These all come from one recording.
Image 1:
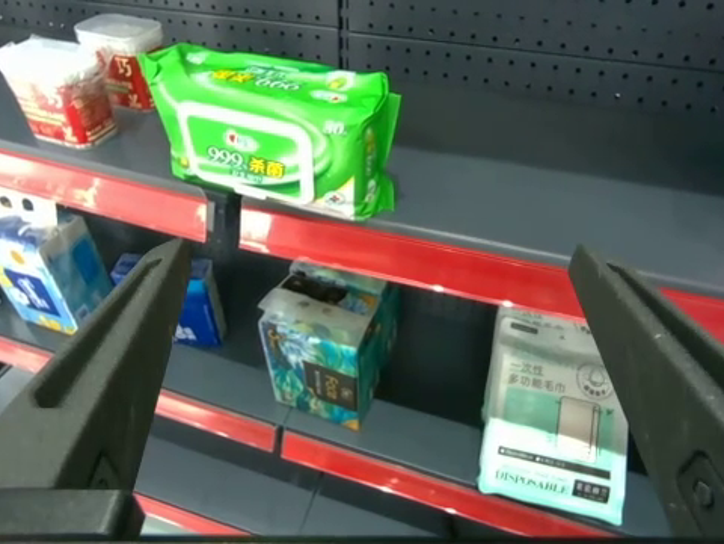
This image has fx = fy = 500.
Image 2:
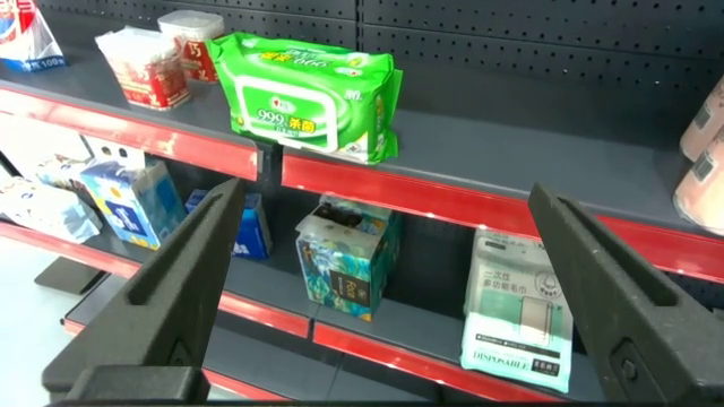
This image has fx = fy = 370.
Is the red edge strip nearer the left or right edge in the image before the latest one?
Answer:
left
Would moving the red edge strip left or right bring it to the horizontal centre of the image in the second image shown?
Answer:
right
